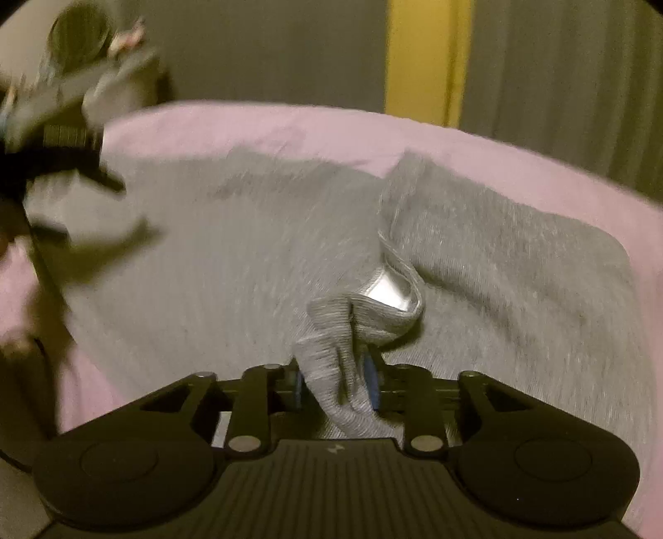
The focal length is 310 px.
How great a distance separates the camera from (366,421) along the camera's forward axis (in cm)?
11.8

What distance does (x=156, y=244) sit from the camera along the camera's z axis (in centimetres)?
23.4

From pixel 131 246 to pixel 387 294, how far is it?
225 mm

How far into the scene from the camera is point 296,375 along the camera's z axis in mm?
101

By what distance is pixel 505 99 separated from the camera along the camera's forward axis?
834 millimetres

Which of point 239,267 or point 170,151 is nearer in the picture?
point 239,267

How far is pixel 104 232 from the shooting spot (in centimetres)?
24.9

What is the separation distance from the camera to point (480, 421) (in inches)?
2.47

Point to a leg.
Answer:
(518, 249)

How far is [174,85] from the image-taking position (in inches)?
49.07

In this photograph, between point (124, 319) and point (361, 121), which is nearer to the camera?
point (124, 319)

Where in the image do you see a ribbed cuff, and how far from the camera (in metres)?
(336, 332), 0.136 metres

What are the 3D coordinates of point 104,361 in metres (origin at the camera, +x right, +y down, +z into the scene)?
(-0.155, 0.052, 0.160)

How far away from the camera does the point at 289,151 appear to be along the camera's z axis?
1.233 feet

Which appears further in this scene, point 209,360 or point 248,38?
point 248,38

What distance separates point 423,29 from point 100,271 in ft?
3.74

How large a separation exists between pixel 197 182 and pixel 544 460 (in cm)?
35.8

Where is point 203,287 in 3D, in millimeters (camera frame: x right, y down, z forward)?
(-92, 2, 201)

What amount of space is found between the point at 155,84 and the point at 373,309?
172.3 centimetres

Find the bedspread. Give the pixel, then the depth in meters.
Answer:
(290, 125), 0.453 meters
